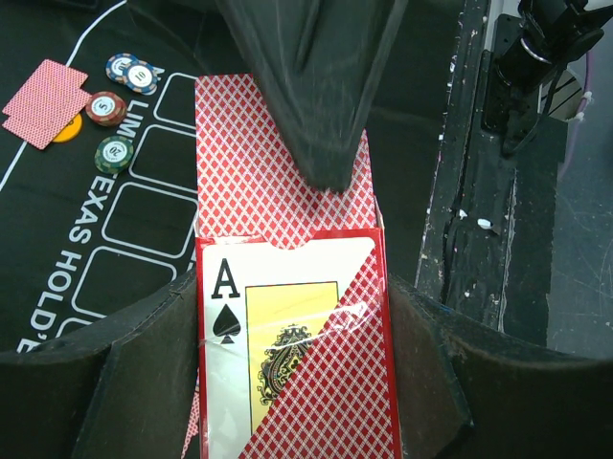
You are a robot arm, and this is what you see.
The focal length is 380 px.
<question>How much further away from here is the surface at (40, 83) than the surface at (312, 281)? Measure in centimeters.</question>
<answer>32.7 centimetres</answer>
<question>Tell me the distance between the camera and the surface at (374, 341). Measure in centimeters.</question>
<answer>12.2 centimetres</answer>
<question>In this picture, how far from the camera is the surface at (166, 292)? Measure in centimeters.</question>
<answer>11.6 centimetres</answer>
